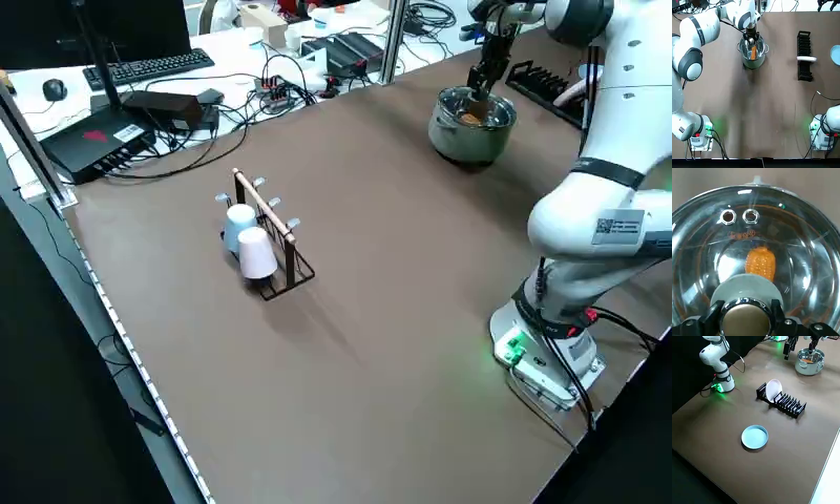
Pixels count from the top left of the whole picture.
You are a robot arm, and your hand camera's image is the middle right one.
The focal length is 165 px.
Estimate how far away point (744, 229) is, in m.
0.230
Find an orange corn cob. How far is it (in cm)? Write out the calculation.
Location: (761, 263)
Edges: (747, 256), (775, 266)
Apparent size = sqrt((775 - 747)^2 + (266 - 256)^2) = 30 px
Actual size: about 4.5 cm
Depth = focal length * actual size / apparent size = 165 * 4.5 / 30 = 24.8 cm
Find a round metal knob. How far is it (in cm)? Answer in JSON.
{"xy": [745, 327], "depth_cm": 13.3}
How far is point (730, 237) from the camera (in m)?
0.235
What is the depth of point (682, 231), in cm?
19.1
